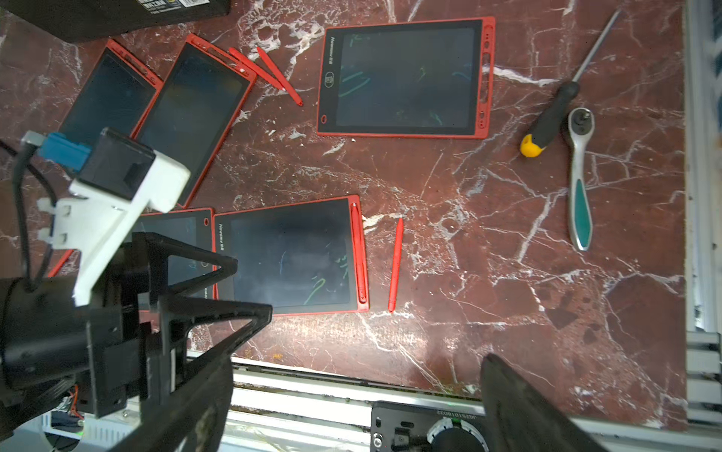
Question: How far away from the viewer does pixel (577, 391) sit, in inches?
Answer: 11.2 in

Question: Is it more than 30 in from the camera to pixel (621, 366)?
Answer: no

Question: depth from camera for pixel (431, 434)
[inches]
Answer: 11.5 in

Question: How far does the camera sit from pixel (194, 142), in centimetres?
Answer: 39.4 cm

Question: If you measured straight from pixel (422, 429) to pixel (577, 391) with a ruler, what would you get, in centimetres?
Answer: 17.8 cm

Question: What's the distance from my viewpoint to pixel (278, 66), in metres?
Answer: 0.376 m

